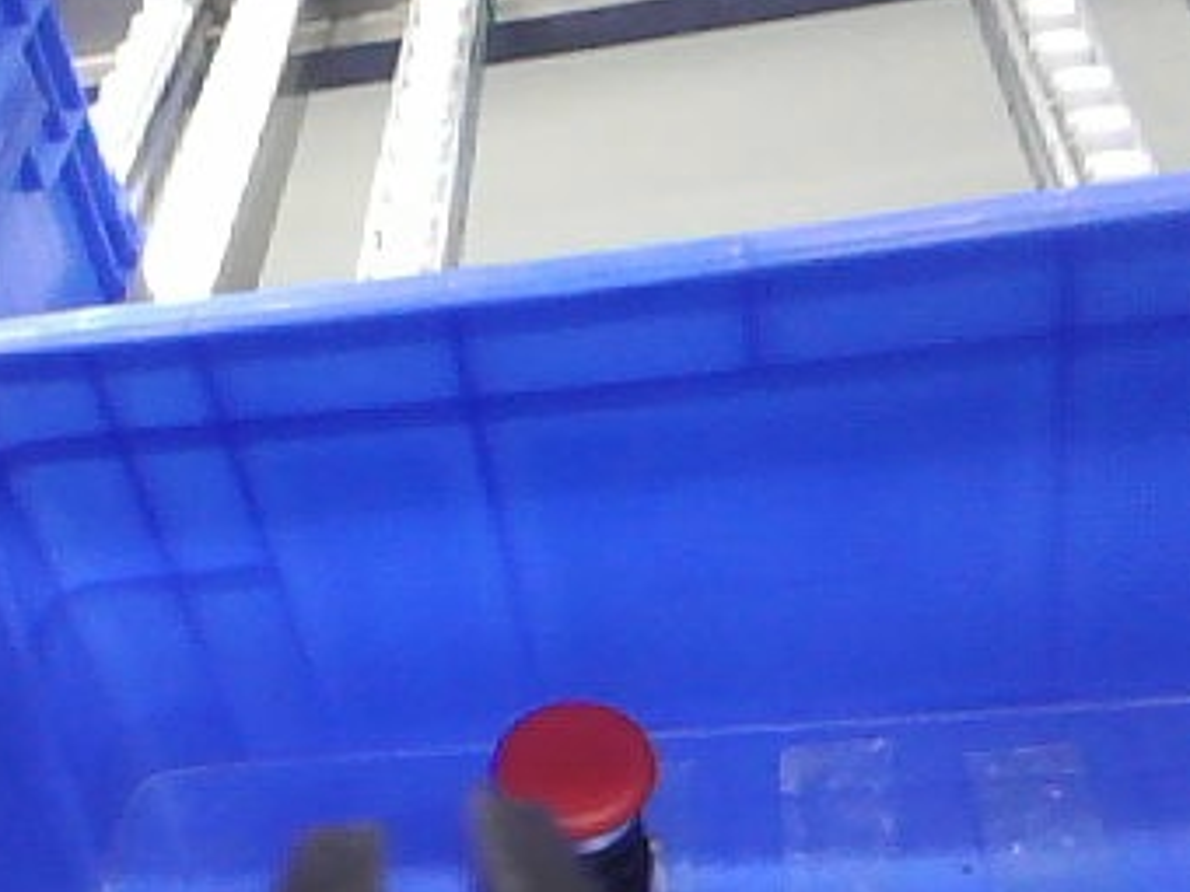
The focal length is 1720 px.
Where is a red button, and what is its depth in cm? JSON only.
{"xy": [568, 757], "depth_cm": 40.4}
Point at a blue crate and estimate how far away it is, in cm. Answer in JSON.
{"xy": [1037, 561], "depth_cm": 44.2}
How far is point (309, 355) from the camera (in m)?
0.42
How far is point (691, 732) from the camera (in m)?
0.49
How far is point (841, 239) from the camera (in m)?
0.39
